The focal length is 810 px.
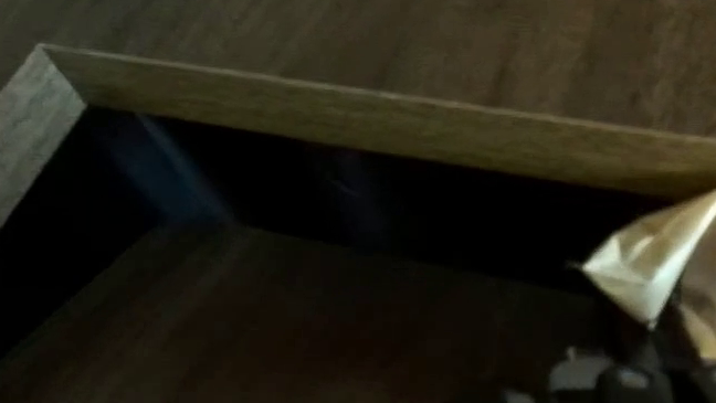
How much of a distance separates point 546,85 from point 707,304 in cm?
5.1

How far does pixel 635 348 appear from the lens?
0.432 ft

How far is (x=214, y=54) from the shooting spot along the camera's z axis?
181 mm

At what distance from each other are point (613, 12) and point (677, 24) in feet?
0.04

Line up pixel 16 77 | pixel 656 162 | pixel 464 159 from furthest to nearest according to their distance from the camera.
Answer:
pixel 16 77
pixel 464 159
pixel 656 162

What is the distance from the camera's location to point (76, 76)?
20.2 centimetres

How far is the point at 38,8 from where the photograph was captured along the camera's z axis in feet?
0.68

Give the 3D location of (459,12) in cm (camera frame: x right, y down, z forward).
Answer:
(2.1, -3.9, 16.9)

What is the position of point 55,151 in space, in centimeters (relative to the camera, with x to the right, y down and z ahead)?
(-7.7, -1.2, 22.6)

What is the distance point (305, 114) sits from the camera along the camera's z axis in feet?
0.58

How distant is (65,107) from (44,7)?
23mm

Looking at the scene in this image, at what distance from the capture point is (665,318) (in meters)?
0.14

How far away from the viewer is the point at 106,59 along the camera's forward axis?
0.625ft

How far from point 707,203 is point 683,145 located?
11mm

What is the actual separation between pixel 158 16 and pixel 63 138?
0.05 meters

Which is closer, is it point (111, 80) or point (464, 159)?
point (464, 159)

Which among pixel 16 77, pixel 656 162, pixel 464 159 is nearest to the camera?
pixel 656 162

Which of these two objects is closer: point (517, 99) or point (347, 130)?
point (517, 99)

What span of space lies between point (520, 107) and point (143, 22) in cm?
9.1

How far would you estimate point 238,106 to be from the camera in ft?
0.61

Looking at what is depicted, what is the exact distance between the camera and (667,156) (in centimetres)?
14.1

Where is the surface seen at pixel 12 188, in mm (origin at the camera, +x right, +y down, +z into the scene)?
(-76, -2, 198)
